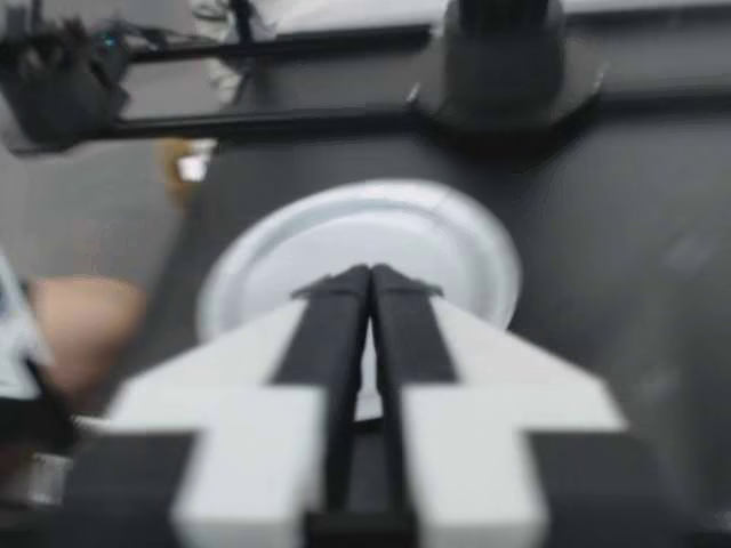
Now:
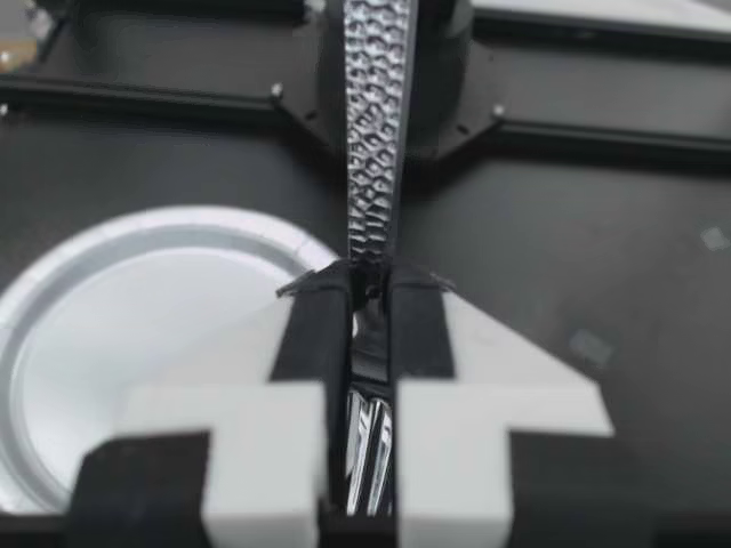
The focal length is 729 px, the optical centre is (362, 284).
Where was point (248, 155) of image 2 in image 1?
[396, 147]
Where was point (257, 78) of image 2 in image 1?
[397, 91]
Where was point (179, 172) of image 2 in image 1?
[345, 165]
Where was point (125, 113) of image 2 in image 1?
[300, 130]
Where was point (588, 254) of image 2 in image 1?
[688, 183]
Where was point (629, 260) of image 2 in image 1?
[726, 185]
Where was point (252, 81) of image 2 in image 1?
[393, 94]
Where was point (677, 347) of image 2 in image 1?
out of view
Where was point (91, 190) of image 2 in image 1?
[282, 184]
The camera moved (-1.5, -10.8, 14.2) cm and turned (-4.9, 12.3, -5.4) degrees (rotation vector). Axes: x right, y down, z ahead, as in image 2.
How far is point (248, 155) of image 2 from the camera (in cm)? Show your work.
Match in image 1: (396, 147)
Lens distortion: small
Without the rotation = (396, 147) rotated by (4.9, -12.3, 5.4) degrees = (254, 76)
Parallax in y = 76 − 155 = -79 px
Pixels from centre = 76 − 284 = -208 px
Depth = (focal length × move down − pixels from centre × move ahead) / parallax = (729 × (-10.8) − (-208) × 14.2) / (-79) = (-7873.2 − (-2953.6)) / (-79) = -4919.6 / (-79) = 62.3 cm
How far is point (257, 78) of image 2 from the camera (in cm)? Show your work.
Match in image 1: (397, 91)
Lens distortion: small
Without the rotation = (397, 91) rotated by (4.9, -12.3, 5.4) degrees = (260, 17)
Parallax in y = 17 − 78 = -61 px
Pixels from centre = 17 − 284 = -267 px
Depth = (focal length × move down − pixels from centre × move ahead) / parallax = (729 × (-10.8) − (-267) × 14.2) / (-61) = (-7873.2 − (-3791.4)) / (-61) = -4081.8 / (-61) = 66.9 cm
